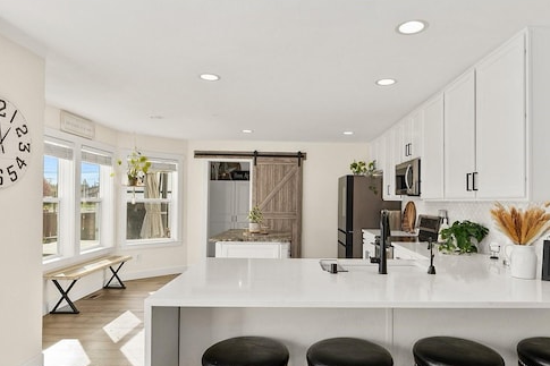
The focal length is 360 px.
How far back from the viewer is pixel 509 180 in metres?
2.00

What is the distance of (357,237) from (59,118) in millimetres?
3962

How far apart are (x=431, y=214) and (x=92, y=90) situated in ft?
12.1

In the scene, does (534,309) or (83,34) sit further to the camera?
(83,34)

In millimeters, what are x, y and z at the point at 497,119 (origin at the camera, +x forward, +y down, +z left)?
(2128, -390, -1369)

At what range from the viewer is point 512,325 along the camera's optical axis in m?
1.82

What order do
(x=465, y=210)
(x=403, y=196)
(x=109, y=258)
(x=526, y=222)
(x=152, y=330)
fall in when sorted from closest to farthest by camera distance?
(x=152, y=330)
(x=526, y=222)
(x=465, y=210)
(x=403, y=196)
(x=109, y=258)

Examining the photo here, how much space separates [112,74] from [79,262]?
2.90 metres

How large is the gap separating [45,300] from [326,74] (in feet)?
12.7

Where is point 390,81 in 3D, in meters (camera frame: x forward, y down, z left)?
(2.87, -0.82, -0.94)

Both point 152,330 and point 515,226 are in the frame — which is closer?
point 152,330

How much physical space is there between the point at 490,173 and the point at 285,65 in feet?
5.17

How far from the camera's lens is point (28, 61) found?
264cm

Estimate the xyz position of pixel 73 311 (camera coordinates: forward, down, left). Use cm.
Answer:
(414, 144, 224)

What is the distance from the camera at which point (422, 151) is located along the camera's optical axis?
131 inches

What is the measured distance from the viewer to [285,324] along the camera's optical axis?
191 centimetres

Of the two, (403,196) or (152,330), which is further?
(403,196)

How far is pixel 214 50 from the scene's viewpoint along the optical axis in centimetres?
241

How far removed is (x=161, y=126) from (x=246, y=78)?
2450mm

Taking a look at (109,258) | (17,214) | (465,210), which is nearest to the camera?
(17,214)

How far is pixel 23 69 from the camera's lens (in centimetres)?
260

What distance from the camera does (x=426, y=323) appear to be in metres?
1.85

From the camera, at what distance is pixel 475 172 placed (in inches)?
92.5
